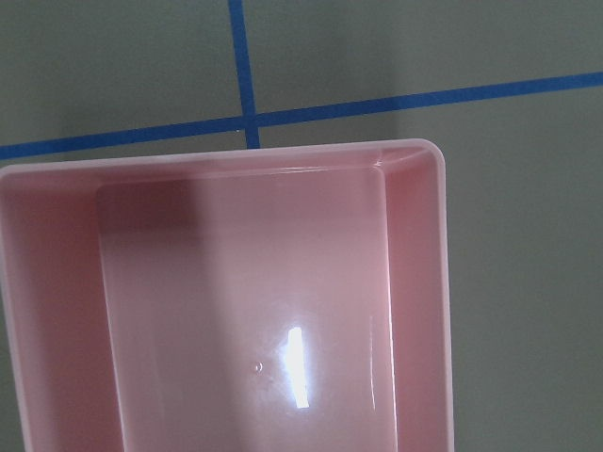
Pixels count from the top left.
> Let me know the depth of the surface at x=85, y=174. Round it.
I'd say 26 cm.
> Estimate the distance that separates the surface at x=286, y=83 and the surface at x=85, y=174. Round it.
16 cm or so.
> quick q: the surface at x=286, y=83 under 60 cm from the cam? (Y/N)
Y
